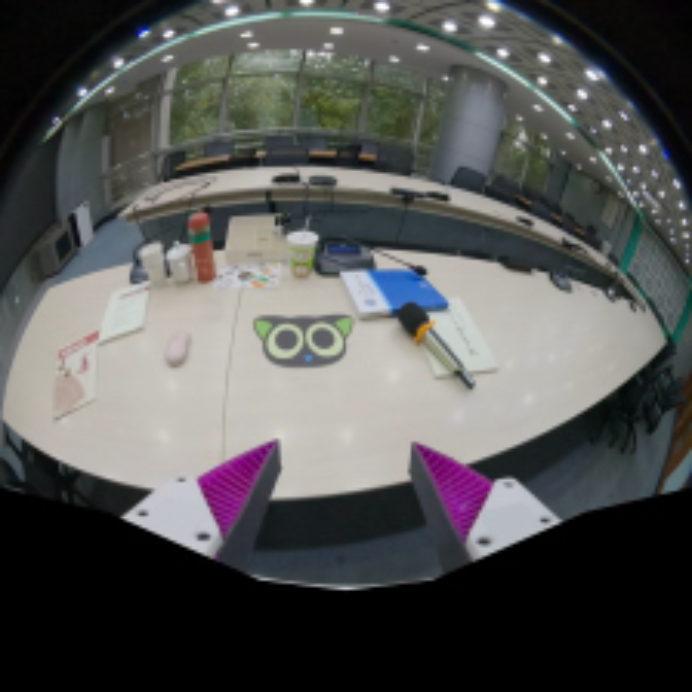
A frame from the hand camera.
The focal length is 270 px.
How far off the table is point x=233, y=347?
0.0 centimeters.
